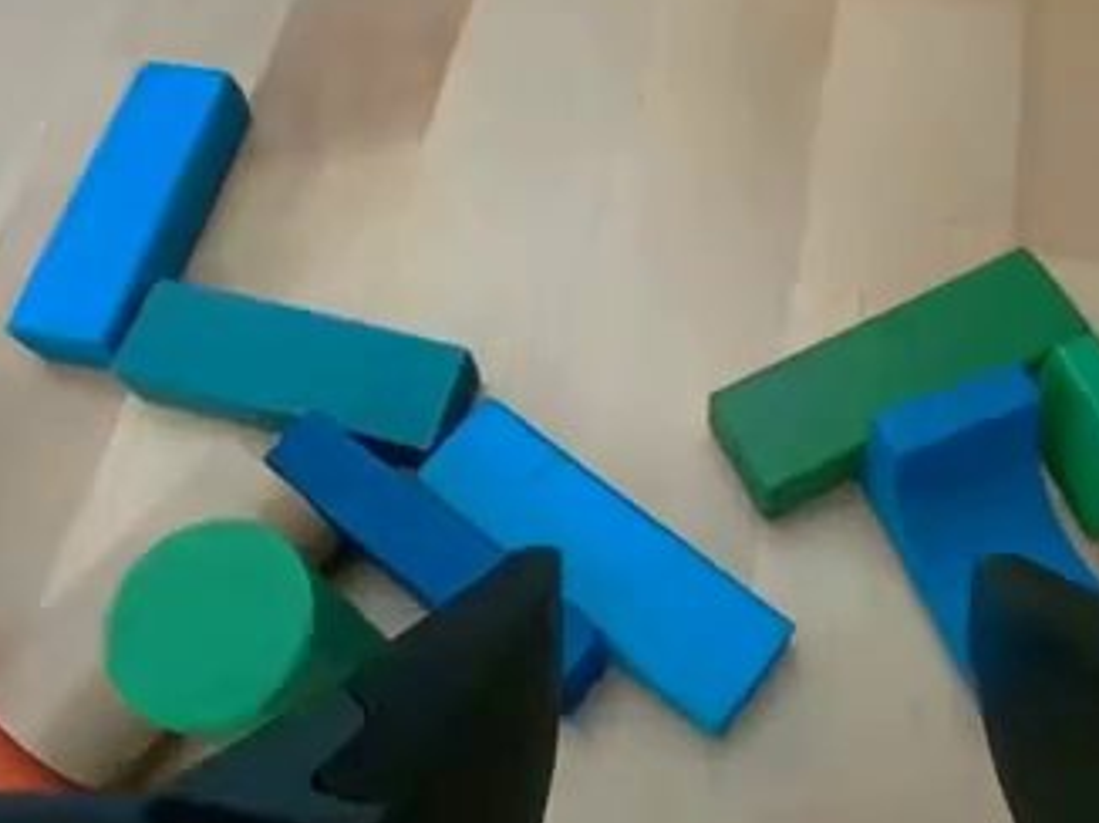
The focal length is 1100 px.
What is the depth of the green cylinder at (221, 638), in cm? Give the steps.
Physical size: about 3.1 cm
Edge pixels: (136, 717), (304, 562)
Size in the image = sqrt((304 - 136)^2 + (717 - 562)^2) = 229 px
Distance from the camera = focal length * physical size / size in the image = 1100 * 3.1 / 229 = 14.9 cm
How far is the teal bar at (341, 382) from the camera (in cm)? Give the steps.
Physical size: about 7.5 cm
Edge pixels: (130, 331), (464, 412)
Size in the image = sqrt((464 - 130)^2 + (412 - 331)^2) = 344 px
Distance from the camera = focal length * physical size / size in the image = 1100 * 7.5 / 344 = 24.0 cm
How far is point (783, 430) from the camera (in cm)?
21.3
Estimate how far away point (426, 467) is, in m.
0.213
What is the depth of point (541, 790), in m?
0.094
